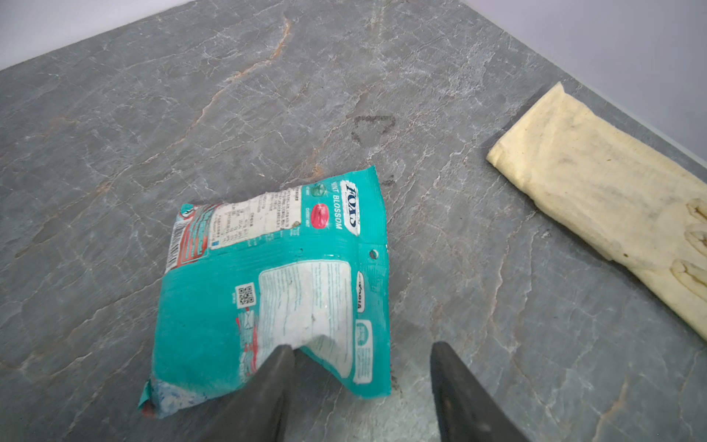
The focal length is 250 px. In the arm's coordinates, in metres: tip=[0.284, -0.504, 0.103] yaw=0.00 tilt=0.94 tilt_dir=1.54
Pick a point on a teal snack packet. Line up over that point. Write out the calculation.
Teal snack packet: at (275, 283)
Spot straight below the gripper: (353, 360)
Gap right in the picture: about -0.043 m
Gap up in the picture: about 0.036 m
Picture right, in the arm's axes = (cos(yaw), sin(yaw)) = (cos(0.00), sin(0.00)) = (1.000, 0.000)
Picture up, in the arm's axes = (-sin(yaw), cos(yaw)) = (0.000, 1.000)
Move = gap right * picture right + gap up * picture up = -0.043 * (1.000, 0.000) + 0.036 * (0.000, 1.000) = (-0.043, 0.036) m
Goal = tip + move = (0.284, -0.504) + (-0.043, 0.036) = (0.241, -0.468) m
Distance to move = sqrt((-0.043)^2 + 0.036^2) = 0.056 m
Lined up to begin with (within 0.02 m)? 0.056 >= 0.02, so no
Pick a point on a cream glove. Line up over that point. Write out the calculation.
Cream glove: at (597, 199)
Spot straight below the gripper: (353, 360)
Gap right in the picture: about 0.207 m
Gap up in the picture: about 0.109 m
Picture right, in the arm's axes = (cos(yaw), sin(yaw)) = (cos(0.00), sin(0.00)) = (1.000, 0.000)
Picture up, in the arm's axes = (-sin(yaw), cos(yaw)) = (0.000, 1.000)
Move = gap right * picture right + gap up * picture up = 0.207 * (1.000, 0.000) + 0.109 * (0.000, 1.000) = (0.207, 0.109) m
Goal = tip + move = (0.284, -0.504) + (0.207, 0.109) = (0.491, -0.395) m
Distance to move = sqrt(0.207^2 + 0.109^2) = 0.234 m
Lined up to begin with (within 0.02 m)? 0.234 >= 0.02, so no
